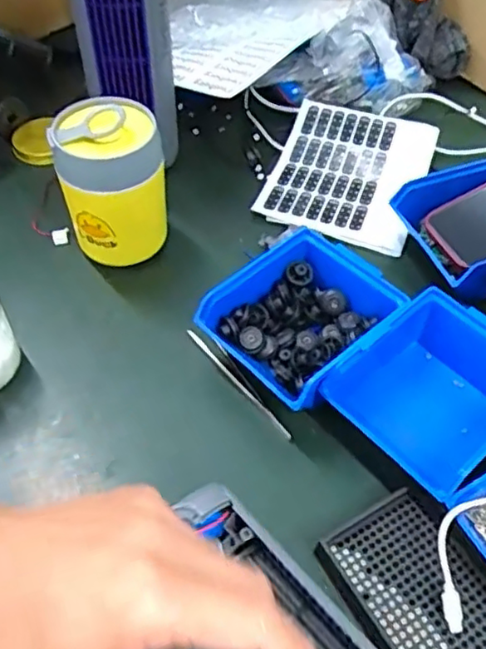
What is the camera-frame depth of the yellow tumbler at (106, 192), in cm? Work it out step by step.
Edges: (94, 97), (133, 265)
Actual size across the view ≈ 15.9 cm
Apparent size = √((133 - 94)² + (265 - 97)²) = 172 px
Focal length ≈ 620 px
Depth = focal length · actual size / apparent size = 620 · 15.9 / 172 = 57.3 cm
